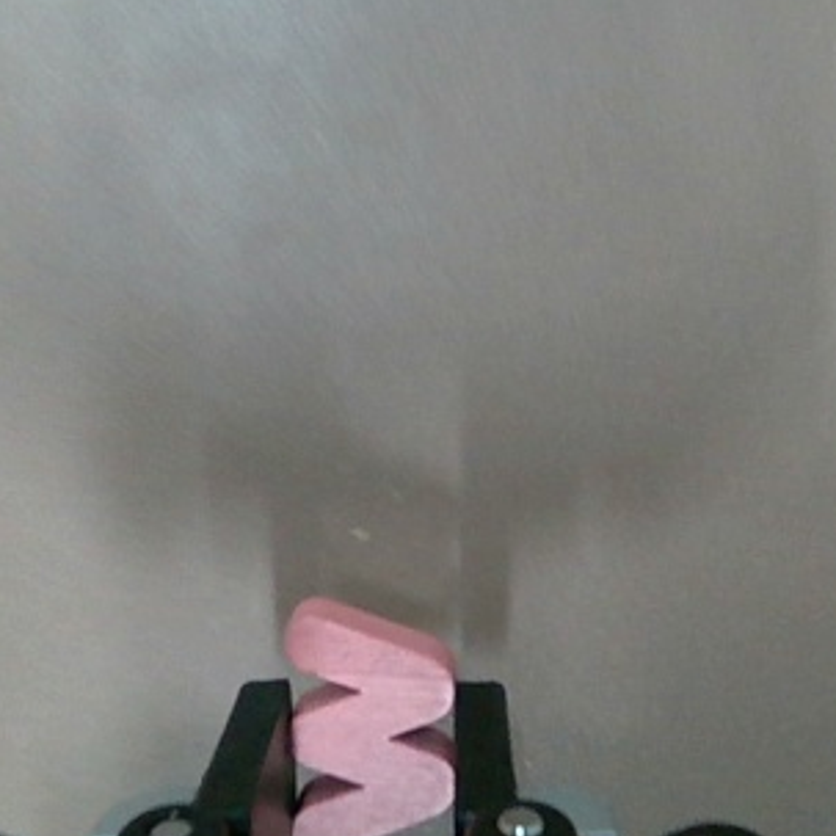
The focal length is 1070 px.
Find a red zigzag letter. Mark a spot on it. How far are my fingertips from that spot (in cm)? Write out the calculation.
Where the fingertips would meet: pixel (371, 735), depth ≈ 16.4 cm
Red zigzag letter: pixel (365, 735), depth ≈ 14.7 cm
Ahead = object depth - fingertip depth = 14.7 - 16.4 = -1.7 cm
Right of the fingertips ≈ 0.0 cm
Down from the fingertips ≈ -0.6 cm
Total distance = √(ahead² + right² + down²) = √((-1.7)² + 0.0² + (-0.6)²) = 1.8 cm
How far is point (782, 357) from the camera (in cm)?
18.0
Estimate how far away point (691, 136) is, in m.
0.176
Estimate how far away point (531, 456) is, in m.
0.180
